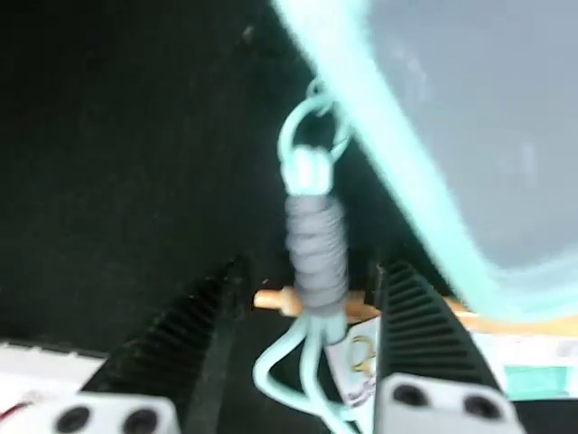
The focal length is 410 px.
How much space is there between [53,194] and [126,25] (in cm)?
6.3

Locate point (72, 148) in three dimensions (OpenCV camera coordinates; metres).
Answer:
(-0.069, -0.021, 0.128)

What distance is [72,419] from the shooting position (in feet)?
0.235

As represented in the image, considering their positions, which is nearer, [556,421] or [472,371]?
[472,371]

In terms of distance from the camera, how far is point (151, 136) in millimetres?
124

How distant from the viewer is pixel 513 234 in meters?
0.130

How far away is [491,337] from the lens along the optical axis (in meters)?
0.141

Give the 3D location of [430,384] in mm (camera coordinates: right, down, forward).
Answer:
(26, 32, 78)

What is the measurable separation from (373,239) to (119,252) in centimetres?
9.0

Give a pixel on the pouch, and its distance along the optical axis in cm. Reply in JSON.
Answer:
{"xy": [470, 117], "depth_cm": 11.3}

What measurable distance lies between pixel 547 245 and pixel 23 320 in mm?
199

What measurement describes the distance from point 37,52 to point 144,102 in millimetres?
32

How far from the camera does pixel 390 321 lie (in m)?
0.102

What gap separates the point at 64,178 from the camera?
13.3cm

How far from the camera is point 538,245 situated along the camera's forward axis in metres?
0.131

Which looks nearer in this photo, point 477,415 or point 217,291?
point 477,415

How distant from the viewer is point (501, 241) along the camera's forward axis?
131mm

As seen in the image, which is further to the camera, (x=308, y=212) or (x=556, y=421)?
(x=556, y=421)
